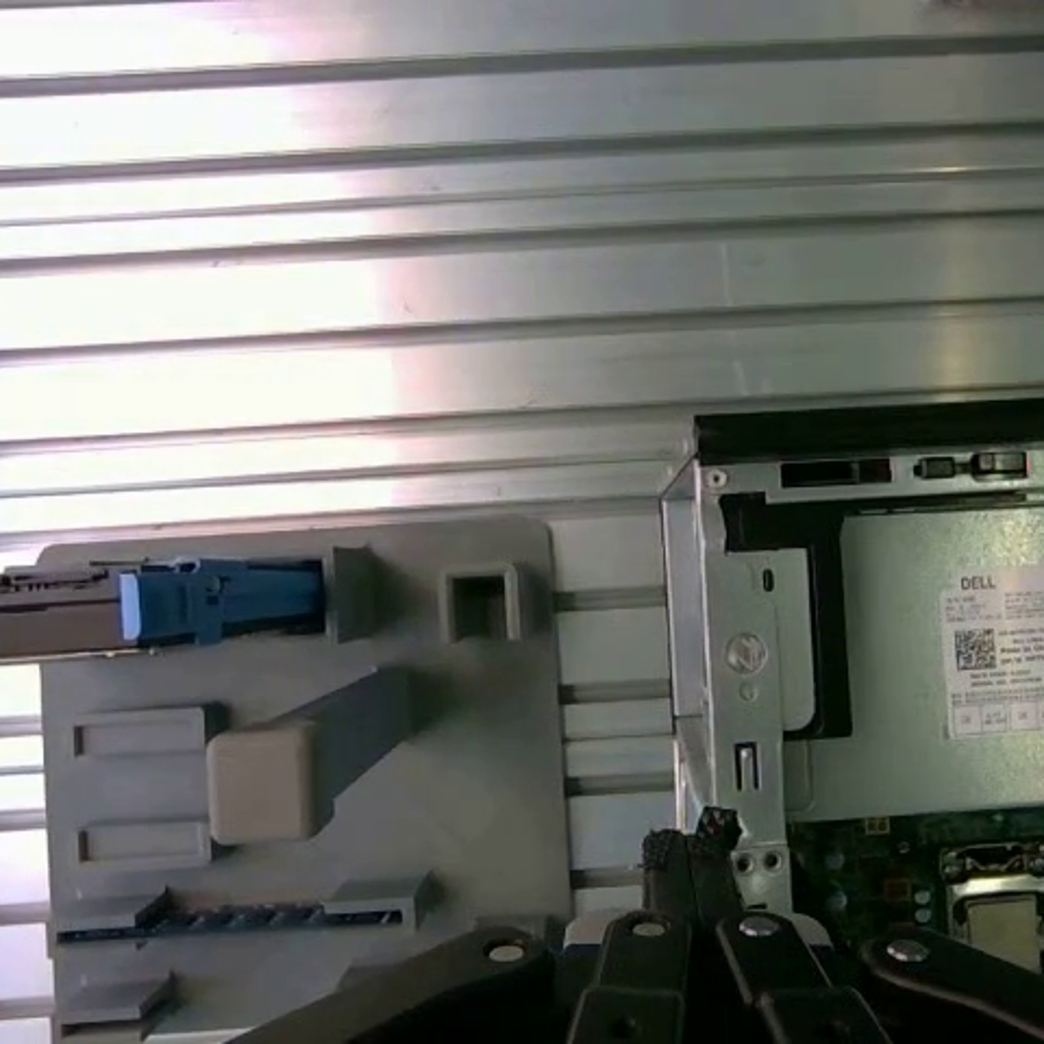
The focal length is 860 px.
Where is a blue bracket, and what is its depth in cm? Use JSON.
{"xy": [183, 599], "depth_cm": 22.2}
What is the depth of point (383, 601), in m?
0.365
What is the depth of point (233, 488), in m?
0.371
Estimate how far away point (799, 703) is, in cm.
20.4
